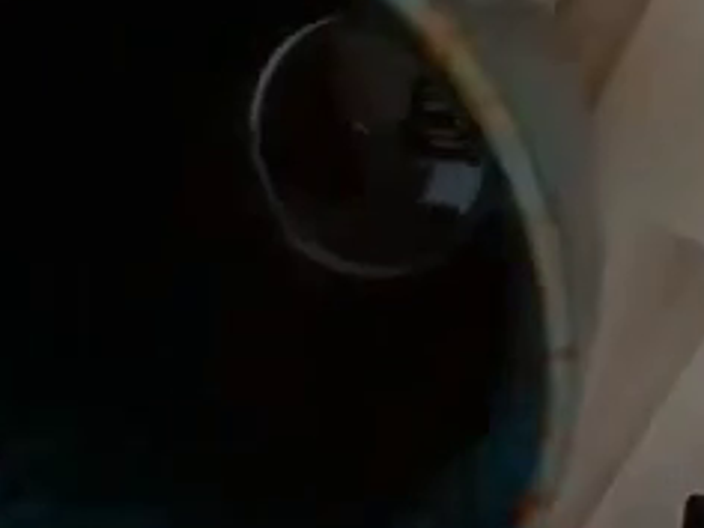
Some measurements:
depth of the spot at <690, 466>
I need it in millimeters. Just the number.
199
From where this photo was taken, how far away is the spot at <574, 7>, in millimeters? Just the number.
180
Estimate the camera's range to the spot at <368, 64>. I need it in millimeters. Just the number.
182
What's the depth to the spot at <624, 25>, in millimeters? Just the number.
178
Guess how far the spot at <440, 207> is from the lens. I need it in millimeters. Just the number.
185
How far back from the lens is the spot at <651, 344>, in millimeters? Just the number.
194
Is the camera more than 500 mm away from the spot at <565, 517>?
no
